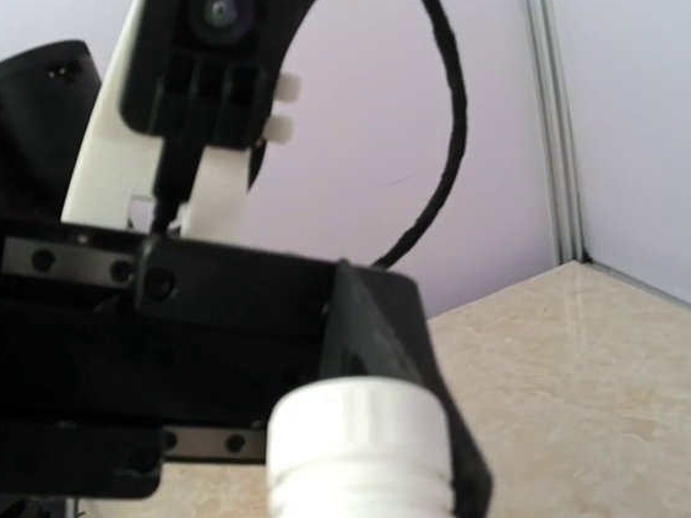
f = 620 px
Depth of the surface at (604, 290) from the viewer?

30.1 inches, roughly.

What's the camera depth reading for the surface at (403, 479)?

Close to 3.3 inches.

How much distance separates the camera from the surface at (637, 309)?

I'd say 27.7 inches.

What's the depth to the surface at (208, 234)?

I'd estimate 6.3 inches.

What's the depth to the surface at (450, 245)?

Close to 33.7 inches.

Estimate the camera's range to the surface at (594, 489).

I'd estimate 18.5 inches.

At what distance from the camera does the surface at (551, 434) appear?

The surface at (551, 434) sits about 21.4 inches away.

